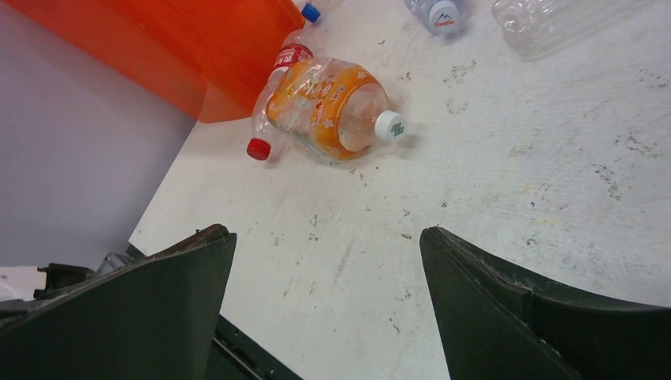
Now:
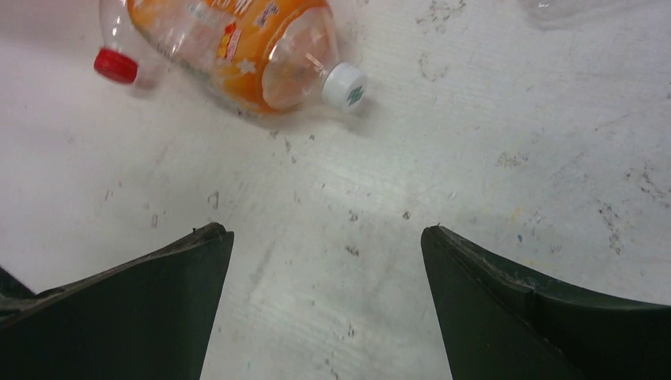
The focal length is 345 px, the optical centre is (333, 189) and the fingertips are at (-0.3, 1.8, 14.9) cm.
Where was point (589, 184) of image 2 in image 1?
[585, 154]
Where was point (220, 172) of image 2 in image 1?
[318, 203]
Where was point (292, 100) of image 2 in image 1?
[360, 143]
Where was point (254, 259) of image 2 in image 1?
[339, 254]
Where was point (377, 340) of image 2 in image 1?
[428, 298]
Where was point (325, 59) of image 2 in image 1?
[377, 112]
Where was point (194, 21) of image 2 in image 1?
[300, 109]
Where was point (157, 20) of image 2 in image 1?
[281, 114]
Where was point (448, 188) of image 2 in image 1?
[473, 180]
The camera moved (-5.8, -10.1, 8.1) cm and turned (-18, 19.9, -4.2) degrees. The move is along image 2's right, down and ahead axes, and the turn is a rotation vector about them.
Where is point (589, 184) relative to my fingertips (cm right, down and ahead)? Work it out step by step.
Match in image 1: (585, 154)
Lens distortion: small
Corrected for the turn = (585, 154) rotated by (18, -19.9, 4.2) degrees = (449, 66)
Disparity in x = 449 - 589 = -140 px
Pixels from centre = 449 - 333 = 116 px
Depth = (focal length * move right - pixels from centre * move ahead) / disparity = (345 * (-5.8) - 116 * 8.1) / (-140) = (-2001 - 939.6) / (-140) = -2940.6 / (-140) = 21.0 cm
Right of the camera ~ 15.9 cm
Down from the camera ~ -0.3 cm
From the fingertips = (right, down, depth) - fingertips = (15.9, -0.3, 21.0) - (-0.3, 1.8, 14.9) = (16.2, -2.1, 6.1) cm
Is that point where the fingertips would close? no
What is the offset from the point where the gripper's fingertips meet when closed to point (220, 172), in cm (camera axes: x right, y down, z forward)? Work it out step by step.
Match in image 1: (318, 203)
Lens distortion: small
Corrected for the turn = (318, 203) rotated by (18, -19.9, 4.2) degrees = (190, 81)
Disparity in y = 81 - 172 = -91 px
Pixels from centre = 81 - 189 = -108 px
Depth = (focal length * move down - pixels from centre * move ahead) / disparity = (345 * (-10.1) - (-108) * 8.1) / (-91) = (-3484.5 - (-874.8)) / (-91) = -2609.7 / (-91) = 28.7 cm
Right of the camera = (x - centre x) * depth / focal length = (220 - 333) * 28.7 / 345 = -9.4 cm
Down from the camera = (y - centre y) * depth / focal length = (172 - 189) * 28.7 / 345 = -1.4 cm
From the fingertips = (right, down, depth) - fingertips = (-9.4, -1.4, 28.7) - (-0.3, 1.8, 14.9) = (-9.1, -3.2, 13.8) cm
Is that point where the fingertips would close? no
